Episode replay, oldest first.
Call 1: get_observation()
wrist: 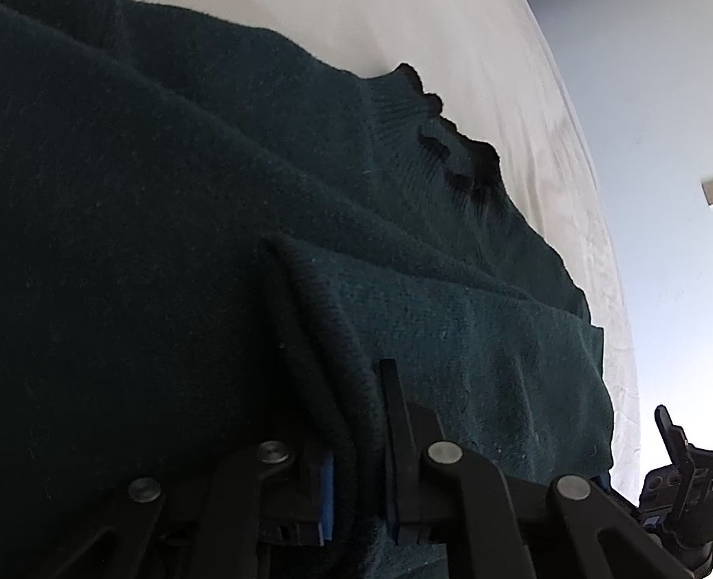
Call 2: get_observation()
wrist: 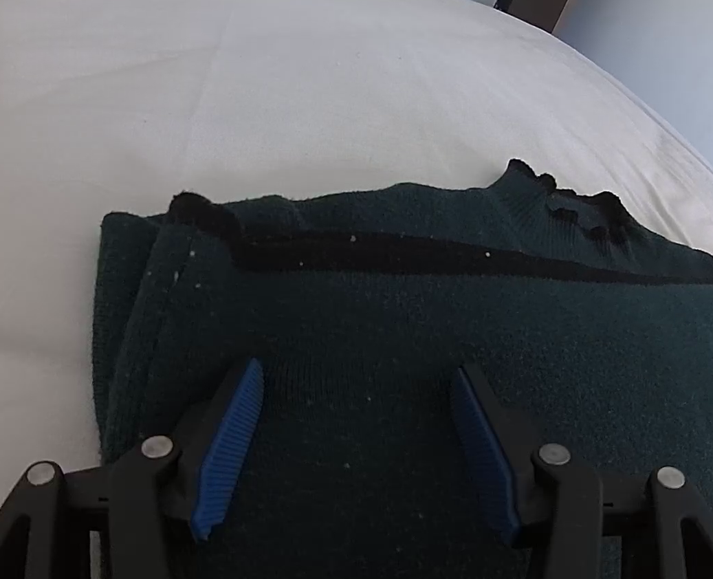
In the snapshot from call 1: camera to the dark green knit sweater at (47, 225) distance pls Around 79 mm
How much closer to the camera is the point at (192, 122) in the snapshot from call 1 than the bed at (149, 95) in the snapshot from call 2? 105 mm
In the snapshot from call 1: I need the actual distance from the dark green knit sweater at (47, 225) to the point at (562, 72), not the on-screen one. Around 1999 mm
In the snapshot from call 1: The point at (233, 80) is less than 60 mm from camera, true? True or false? False
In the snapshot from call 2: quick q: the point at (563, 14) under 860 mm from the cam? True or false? False
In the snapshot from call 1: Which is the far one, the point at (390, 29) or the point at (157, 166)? The point at (390, 29)
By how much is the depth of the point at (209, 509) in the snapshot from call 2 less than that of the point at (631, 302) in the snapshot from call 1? 1201 mm
